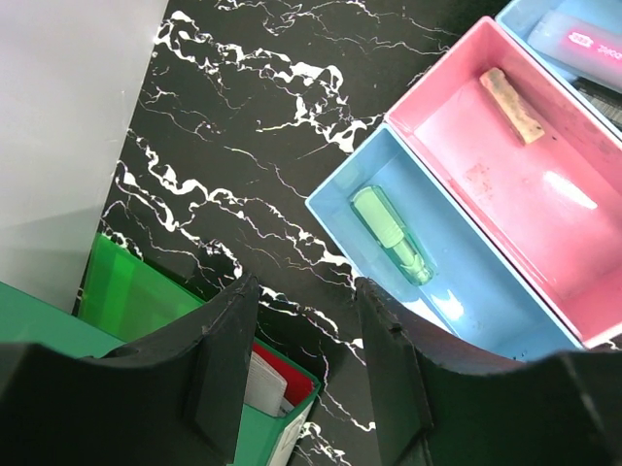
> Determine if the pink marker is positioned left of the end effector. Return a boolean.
False
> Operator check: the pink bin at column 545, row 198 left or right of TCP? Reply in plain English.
Horizontally, the pink bin at column 545, row 198 is offset from the gripper to the right.
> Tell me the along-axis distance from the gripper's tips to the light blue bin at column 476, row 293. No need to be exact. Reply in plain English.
Along the gripper's pointing direction, the light blue bin at column 476, row 293 lies ahead of the fingertips by 68 mm.
